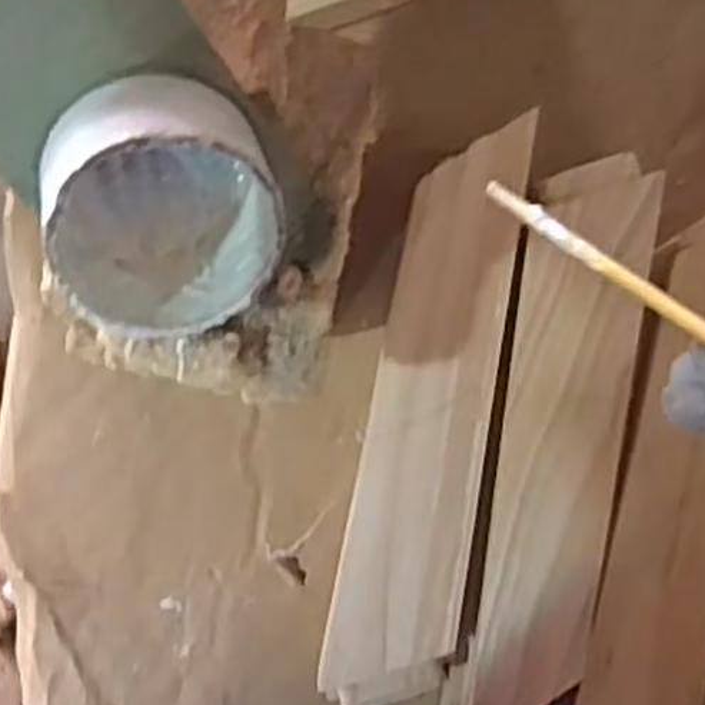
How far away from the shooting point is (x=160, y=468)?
1.912 ft

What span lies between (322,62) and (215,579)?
296 millimetres

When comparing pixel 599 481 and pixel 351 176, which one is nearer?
pixel 351 176

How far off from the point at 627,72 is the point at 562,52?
38mm

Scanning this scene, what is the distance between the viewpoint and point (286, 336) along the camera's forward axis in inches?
17.46

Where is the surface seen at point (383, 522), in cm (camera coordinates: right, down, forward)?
(1.6, 8.4, 52.7)

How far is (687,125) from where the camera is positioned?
1.890 ft

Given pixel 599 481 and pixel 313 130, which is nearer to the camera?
pixel 313 130

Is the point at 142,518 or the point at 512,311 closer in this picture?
the point at 512,311

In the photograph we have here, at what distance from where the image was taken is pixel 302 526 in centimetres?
58.6

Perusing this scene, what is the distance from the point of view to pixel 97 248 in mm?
407

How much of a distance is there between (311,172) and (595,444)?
0.203 meters

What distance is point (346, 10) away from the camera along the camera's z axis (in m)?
0.549

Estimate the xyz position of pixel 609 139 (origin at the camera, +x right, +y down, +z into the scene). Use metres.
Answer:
(0.144, -0.120, 0.581)

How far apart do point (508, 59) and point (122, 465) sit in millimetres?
311

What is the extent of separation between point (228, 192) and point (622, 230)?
8.42 inches

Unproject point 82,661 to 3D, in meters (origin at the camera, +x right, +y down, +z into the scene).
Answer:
(-0.148, 0.169, 0.587)

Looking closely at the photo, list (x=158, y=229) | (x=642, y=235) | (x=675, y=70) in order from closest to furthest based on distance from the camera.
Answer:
1. (x=158, y=229)
2. (x=642, y=235)
3. (x=675, y=70)

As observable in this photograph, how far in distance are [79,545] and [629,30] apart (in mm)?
416

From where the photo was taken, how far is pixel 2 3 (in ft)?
1.144

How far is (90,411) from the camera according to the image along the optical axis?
577 mm

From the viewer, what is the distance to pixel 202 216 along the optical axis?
41.8cm

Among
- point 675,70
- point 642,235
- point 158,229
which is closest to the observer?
point 158,229
